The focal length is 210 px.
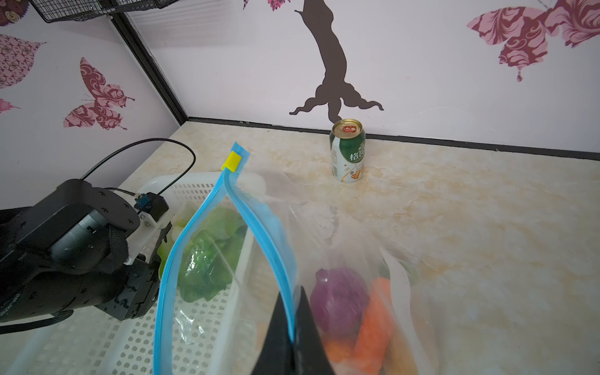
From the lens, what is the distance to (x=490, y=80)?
399mm

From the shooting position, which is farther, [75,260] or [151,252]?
[151,252]

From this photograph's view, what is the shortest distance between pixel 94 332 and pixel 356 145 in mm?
523

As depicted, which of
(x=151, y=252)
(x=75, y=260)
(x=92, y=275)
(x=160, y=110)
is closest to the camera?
(x=75, y=260)

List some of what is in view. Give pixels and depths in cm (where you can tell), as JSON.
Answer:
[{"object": "can", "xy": [347, 153], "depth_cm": 38.2}, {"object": "bag", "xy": [406, 286]}, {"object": "zipper", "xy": [269, 247], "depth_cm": 8.0}, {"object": "onion", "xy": [337, 298]}]

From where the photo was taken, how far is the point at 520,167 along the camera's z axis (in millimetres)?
391

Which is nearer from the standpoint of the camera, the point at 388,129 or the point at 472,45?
the point at 472,45

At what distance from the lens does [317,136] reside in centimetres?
56.8

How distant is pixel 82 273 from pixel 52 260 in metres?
0.029

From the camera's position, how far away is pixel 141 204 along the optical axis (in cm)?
31.1

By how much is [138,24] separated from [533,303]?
3.279 feet

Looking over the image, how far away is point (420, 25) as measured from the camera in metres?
0.384

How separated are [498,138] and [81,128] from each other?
1.022 meters

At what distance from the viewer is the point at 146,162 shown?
0.662m

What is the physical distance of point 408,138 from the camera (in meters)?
0.513

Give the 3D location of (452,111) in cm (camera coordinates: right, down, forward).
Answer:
(34.9, -13.5, 45.5)

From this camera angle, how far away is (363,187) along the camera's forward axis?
43.3 centimetres

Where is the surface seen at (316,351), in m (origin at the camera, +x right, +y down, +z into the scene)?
(0.007, 0.047, 0.061)
